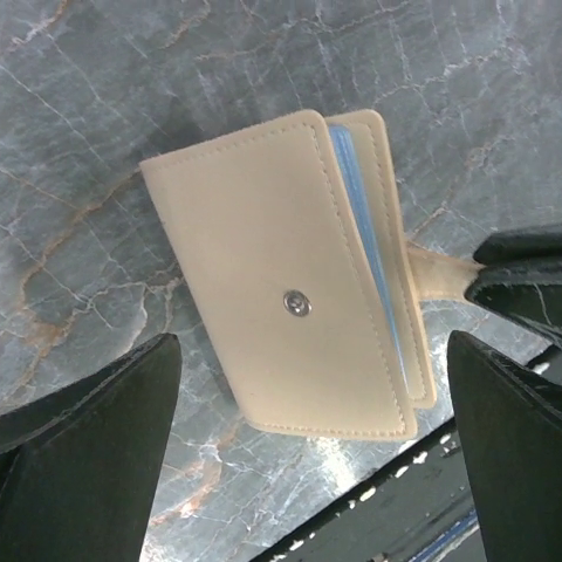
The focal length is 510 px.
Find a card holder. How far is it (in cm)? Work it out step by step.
Location: (308, 275)
Edges: (269, 122), (400, 438)
Span in pixels = √((400 - 269)² + (438 - 122)²) = 342 px
True span ≈ 10.2 cm
Depth = focal length × true span / span in pixels = 510 × 10.2 / 342 = 15.2 cm
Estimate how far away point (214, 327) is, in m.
0.181
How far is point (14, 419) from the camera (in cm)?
8.6
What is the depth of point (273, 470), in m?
0.221
